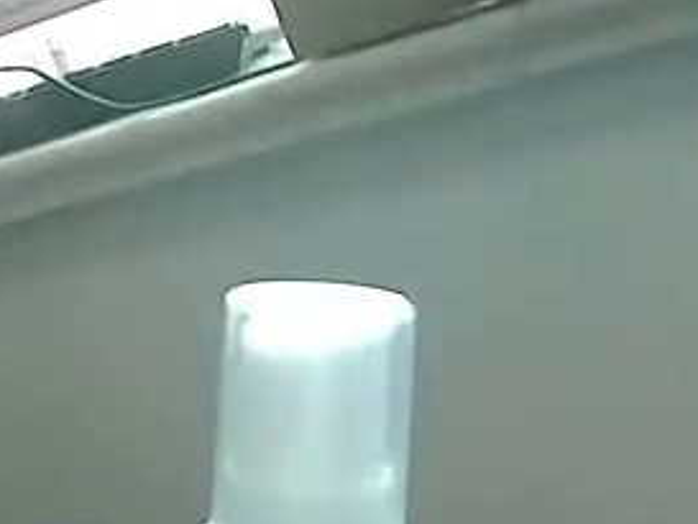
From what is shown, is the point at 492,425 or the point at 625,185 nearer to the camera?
the point at 625,185

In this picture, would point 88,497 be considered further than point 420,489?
Yes

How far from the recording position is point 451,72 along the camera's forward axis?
46.7 cm

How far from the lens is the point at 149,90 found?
52.7cm

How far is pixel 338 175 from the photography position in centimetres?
51.1

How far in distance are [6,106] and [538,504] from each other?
0.314m

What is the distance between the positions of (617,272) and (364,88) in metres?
0.135

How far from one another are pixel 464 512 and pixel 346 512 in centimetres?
46.5

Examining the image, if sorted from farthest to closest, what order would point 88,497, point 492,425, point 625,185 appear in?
point 88,497, point 492,425, point 625,185

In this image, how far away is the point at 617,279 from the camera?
500mm

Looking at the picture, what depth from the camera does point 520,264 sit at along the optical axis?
1.666ft

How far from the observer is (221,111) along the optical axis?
499mm

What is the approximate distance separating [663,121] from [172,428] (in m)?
0.286

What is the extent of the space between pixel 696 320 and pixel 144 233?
0.837 feet

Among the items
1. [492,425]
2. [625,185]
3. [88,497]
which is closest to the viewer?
[625,185]

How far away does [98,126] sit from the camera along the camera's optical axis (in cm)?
53.3

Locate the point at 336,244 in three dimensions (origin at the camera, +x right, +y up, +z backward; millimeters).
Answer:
(-6, 8, -526)

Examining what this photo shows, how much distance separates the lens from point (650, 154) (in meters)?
0.475

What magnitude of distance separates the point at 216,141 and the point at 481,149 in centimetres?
11.5

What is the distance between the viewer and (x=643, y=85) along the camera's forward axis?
0.465 m

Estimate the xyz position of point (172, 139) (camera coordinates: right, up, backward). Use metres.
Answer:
(-0.077, 0.053, -0.506)

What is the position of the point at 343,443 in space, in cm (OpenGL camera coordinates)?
(0.0, -1.8, -11.0)

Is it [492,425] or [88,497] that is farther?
[88,497]
